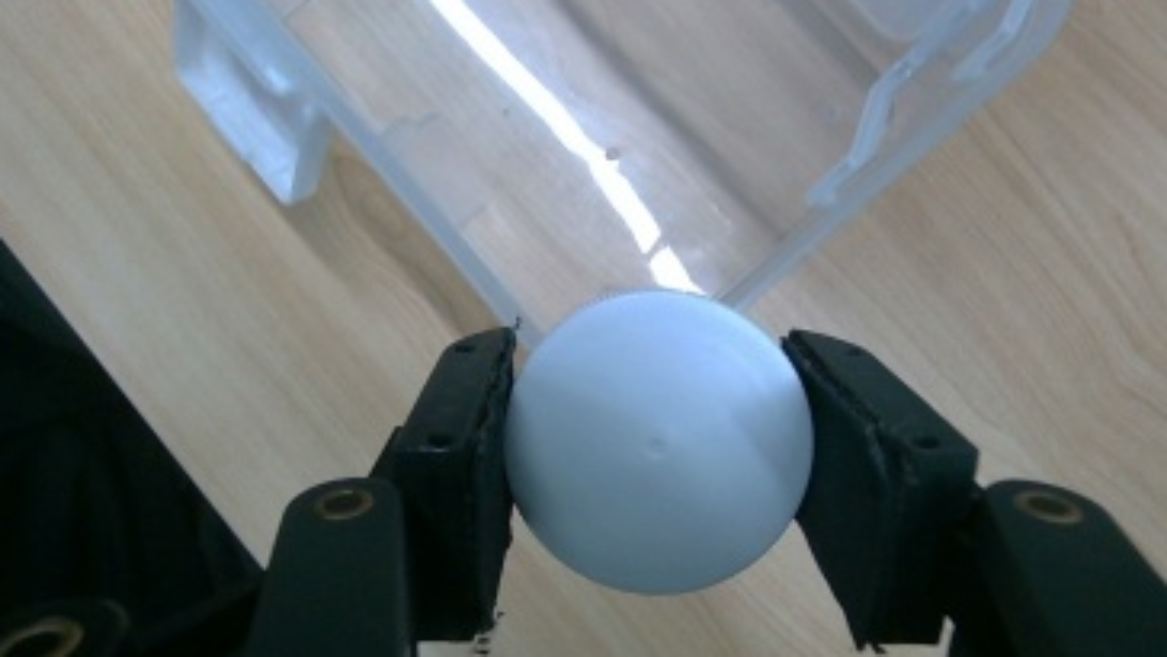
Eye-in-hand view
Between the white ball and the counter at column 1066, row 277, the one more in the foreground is the white ball.
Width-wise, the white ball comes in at four centimetres.
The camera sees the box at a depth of twenty-nine centimetres.
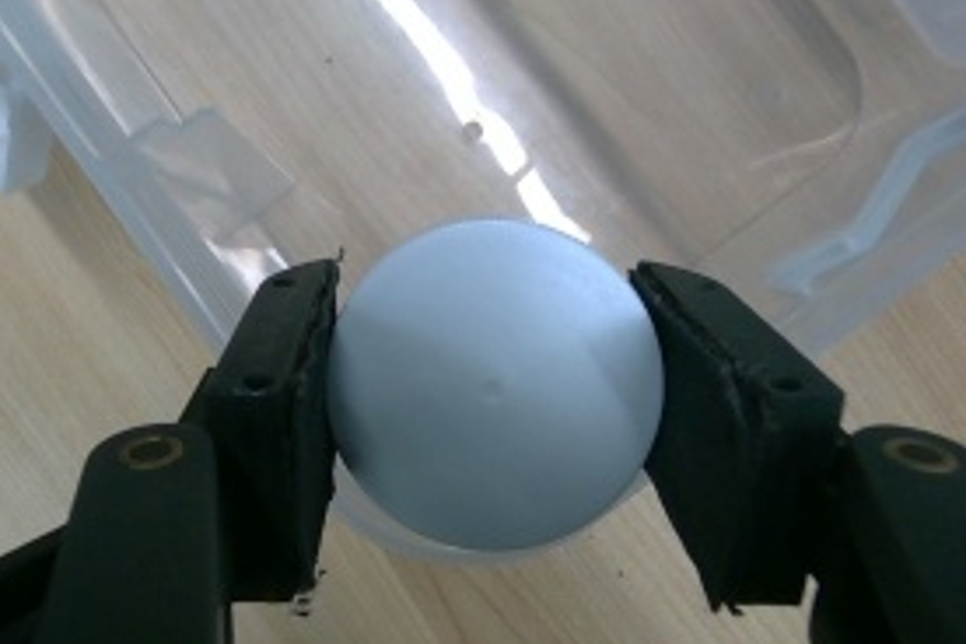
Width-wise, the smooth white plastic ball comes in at four centimetres.
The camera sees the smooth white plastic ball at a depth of eight centimetres.
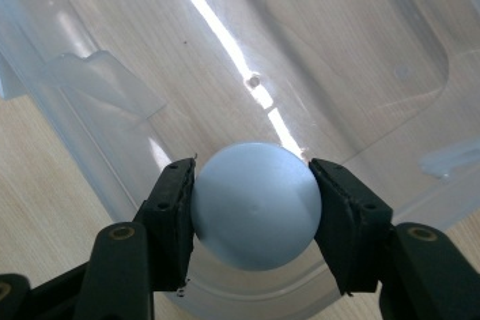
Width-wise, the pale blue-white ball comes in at four centimetres.
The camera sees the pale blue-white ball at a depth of eight centimetres.
